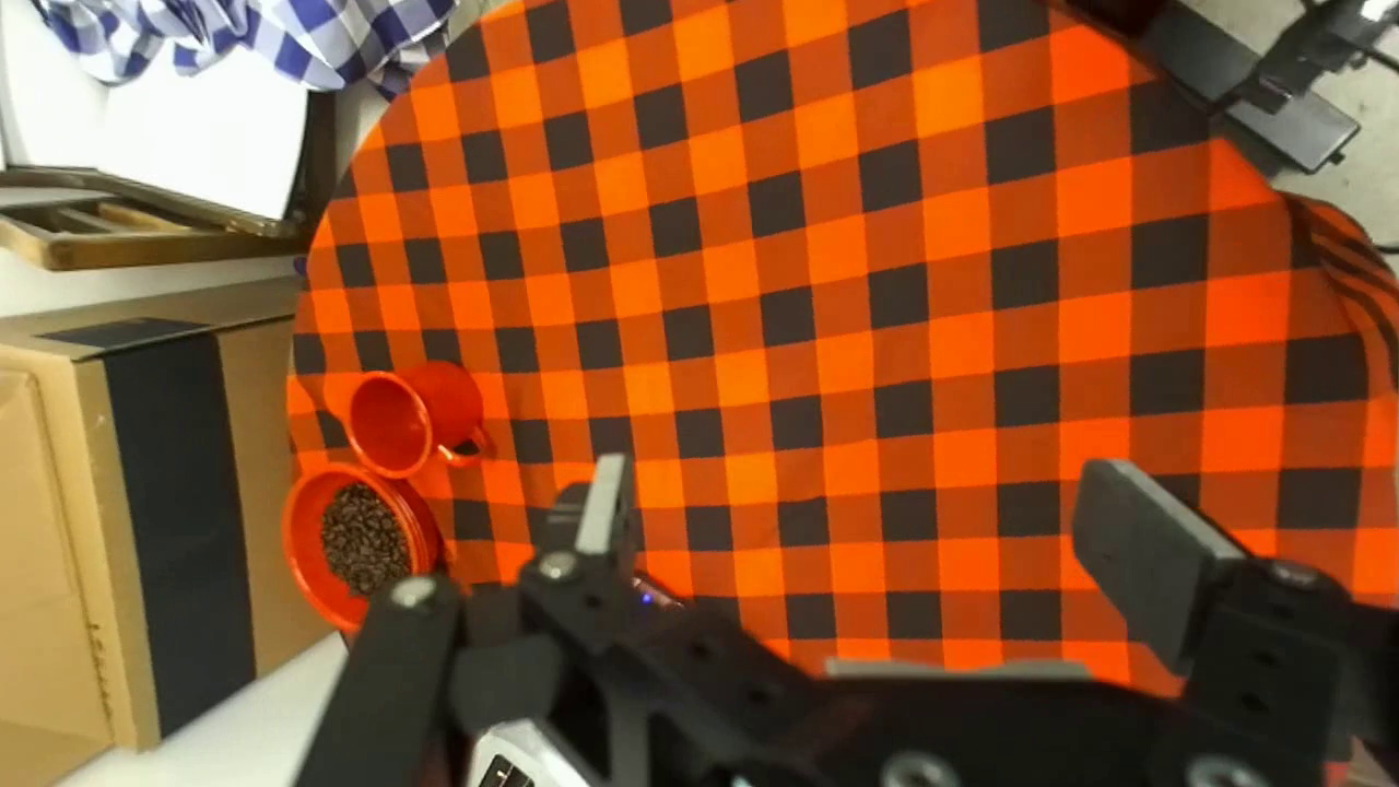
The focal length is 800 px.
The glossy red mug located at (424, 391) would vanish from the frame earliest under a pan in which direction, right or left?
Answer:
right
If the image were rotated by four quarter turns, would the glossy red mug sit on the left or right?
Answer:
left
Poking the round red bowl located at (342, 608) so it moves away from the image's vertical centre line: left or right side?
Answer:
right
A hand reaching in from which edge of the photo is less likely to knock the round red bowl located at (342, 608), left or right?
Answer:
right
